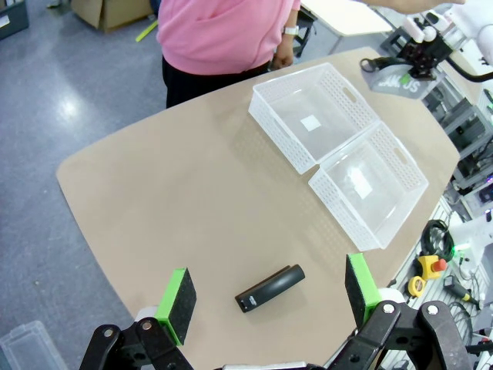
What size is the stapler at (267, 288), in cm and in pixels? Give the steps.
Real size ~ 12.1 cm
Endpoints: (239, 306), (301, 269)
Apparent size = sqrt((301 - 239)**2 + (306 - 269)**2) = 72 px
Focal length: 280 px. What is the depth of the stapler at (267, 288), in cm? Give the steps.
Depth = focal length * real size / apparent size = 280 * 12.1 / 72 = 47.1 cm
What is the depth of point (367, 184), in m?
0.656
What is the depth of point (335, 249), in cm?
55.2
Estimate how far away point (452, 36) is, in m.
0.442
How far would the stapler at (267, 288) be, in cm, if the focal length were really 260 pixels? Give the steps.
Depth = focal length * real size / apparent size = 260 * 12.1 / 72 = 43.7 cm
